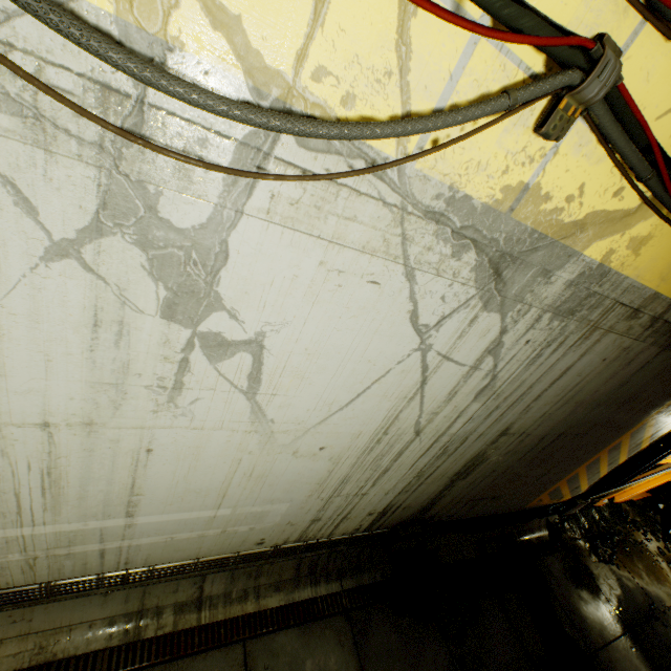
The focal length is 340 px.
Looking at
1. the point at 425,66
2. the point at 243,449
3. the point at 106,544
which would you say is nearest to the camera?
the point at 425,66

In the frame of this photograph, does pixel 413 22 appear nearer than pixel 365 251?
Yes

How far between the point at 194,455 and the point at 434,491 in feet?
11.2

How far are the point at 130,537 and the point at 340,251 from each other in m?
3.27

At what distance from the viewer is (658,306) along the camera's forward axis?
320 centimetres

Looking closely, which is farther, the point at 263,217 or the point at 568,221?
the point at 568,221

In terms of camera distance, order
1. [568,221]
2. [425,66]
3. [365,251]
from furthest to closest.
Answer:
[568,221] → [365,251] → [425,66]

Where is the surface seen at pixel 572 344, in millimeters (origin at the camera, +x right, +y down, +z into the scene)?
(2252, 85, 3182)

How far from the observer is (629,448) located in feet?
20.2

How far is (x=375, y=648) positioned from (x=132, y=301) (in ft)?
18.5

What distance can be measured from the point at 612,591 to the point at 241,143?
35.1ft

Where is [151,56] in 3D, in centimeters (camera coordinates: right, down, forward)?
(-63, -95, 114)

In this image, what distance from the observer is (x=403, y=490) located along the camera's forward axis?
14.0ft

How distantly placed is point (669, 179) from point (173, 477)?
4042mm

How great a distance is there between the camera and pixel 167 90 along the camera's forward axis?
111 centimetres

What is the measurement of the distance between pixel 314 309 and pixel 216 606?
14.6 ft

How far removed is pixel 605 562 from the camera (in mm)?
7801

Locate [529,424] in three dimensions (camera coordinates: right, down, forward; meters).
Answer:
(2.38, 1.08, 4.11)

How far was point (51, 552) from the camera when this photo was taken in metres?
2.88

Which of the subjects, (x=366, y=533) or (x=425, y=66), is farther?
(x=366, y=533)

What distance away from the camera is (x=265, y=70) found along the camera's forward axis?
125 cm

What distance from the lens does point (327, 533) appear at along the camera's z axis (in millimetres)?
4480

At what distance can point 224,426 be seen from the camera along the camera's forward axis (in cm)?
248
